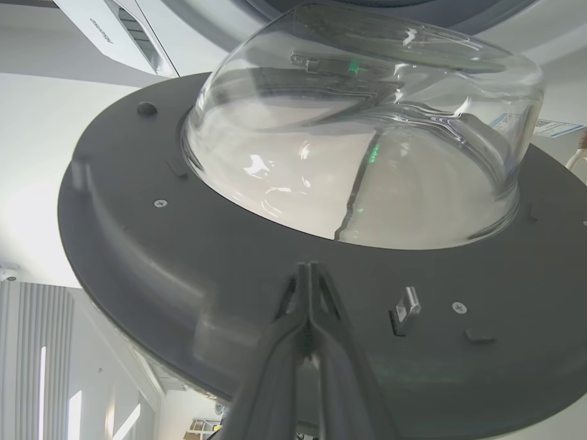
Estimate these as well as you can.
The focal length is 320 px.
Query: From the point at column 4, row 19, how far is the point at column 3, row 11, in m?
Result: 0.04 m
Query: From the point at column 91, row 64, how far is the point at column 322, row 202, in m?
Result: 1.48 m
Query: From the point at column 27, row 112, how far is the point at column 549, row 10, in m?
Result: 1.64 m
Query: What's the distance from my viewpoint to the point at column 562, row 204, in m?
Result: 0.21 m
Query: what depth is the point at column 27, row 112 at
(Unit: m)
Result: 1.25 m
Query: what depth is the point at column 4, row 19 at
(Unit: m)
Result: 1.24 m
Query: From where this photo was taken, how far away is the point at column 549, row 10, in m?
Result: 0.31 m
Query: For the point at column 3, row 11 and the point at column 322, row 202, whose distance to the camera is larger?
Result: The point at column 3, row 11
